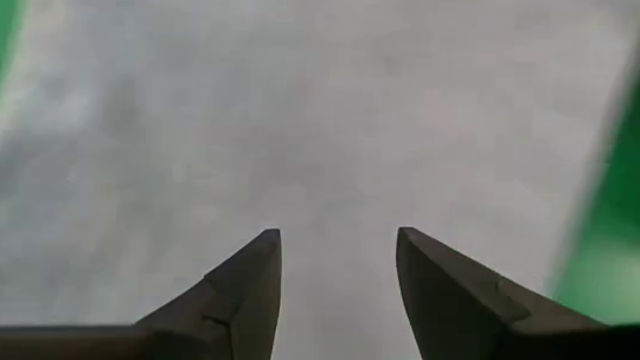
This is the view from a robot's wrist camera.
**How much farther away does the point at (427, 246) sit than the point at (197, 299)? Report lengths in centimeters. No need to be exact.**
3

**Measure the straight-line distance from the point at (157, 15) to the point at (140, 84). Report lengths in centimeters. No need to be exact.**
3

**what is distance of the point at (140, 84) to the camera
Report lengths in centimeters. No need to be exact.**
17

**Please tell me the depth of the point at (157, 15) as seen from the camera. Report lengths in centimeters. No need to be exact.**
17

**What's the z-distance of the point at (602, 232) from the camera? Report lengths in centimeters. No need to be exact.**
24

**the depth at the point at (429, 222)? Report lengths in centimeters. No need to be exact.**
19

